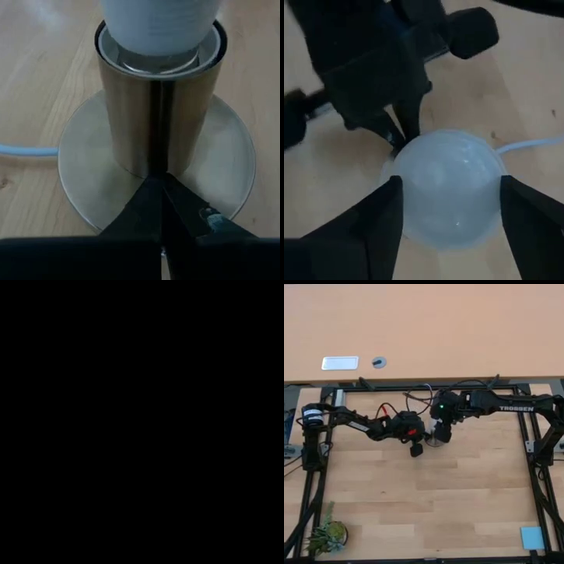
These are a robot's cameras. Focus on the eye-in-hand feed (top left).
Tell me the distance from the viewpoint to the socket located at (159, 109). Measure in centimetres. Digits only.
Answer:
8.4
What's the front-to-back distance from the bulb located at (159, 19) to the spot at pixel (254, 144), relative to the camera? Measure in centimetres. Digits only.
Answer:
8.3
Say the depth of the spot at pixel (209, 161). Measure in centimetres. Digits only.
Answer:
13.3
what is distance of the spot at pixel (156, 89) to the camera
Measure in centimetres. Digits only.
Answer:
7.7
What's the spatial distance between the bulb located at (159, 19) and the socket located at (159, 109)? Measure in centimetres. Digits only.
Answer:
2.9
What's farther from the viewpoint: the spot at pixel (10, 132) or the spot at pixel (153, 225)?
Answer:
spot at pixel (10, 132)
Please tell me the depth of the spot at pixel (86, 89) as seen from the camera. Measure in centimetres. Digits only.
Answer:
17.2
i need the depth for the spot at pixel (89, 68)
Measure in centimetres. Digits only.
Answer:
18.5
